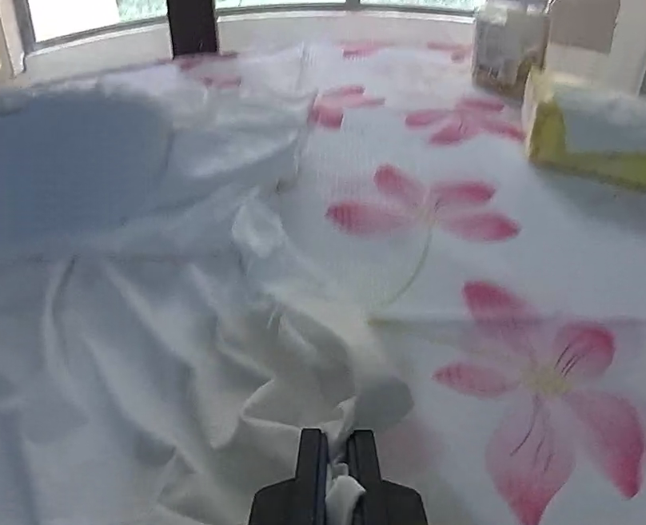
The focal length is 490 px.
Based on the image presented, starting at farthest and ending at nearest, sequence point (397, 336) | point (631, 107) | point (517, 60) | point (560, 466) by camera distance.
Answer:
point (517, 60)
point (631, 107)
point (397, 336)
point (560, 466)

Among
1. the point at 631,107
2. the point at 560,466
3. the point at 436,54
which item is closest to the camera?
the point at 560,466

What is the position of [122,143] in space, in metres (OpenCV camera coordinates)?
(-0.121, -0.075, 0.275)

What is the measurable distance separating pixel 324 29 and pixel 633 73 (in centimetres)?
136.8

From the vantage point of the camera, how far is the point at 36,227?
273mm

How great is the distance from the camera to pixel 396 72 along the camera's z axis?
474 millimetres

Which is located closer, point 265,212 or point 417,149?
point 265,212

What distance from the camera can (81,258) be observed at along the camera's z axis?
25.3 cm

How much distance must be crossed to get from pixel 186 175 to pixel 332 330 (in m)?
0.158

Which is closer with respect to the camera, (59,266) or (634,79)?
(59,266)

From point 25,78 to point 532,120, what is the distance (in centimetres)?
234.3

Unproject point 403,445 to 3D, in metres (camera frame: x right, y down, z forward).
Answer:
(0.029, 0.064, 0.164)

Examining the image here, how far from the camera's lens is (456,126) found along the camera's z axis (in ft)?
1.206

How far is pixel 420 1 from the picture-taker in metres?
1.872

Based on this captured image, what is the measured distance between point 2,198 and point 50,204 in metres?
0.039

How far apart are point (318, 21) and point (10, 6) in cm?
141.1

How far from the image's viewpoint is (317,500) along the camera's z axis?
0.286 feet

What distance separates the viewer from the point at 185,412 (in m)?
0.176

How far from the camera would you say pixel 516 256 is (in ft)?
0.797

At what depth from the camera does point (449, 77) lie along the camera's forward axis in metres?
0.464

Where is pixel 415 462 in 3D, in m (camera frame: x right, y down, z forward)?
(0.032, 0.069, 0.158)

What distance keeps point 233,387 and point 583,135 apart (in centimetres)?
26.4
